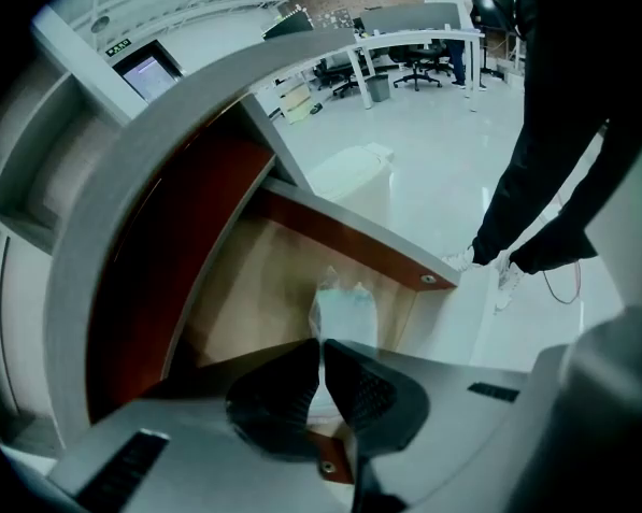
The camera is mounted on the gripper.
[request] Could you check if the drawer at column 234, row 302 is closer to the camera than 260 mm? Return JSON.
[reply] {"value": true}
[request] What's the depth of the surface at column 408, row 174 in this frame (millimeters)? Return JSON.
[reply] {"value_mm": 815}
[request] Find the real distance, not the image one, between the drawer at column 234, row 302 and the surface at column 345, row 240. (in millimeters) Return JSON.
[reply] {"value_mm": 114}
[request] Tell me if the surface at column 379, row 250 is nearer to the camera than 51 mm. Return JSON.
[reply] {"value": false}
[request] what's the gap in depth from the surface at column 429, row 272 to the surface at column 451, row 252
(in millimeters) Return JSON.
[reply] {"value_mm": 450}
[request] is the surface at column 213, row 242 more distant from the lens than the surface at column 345, row 240
Return JSON.
[reply] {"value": false}
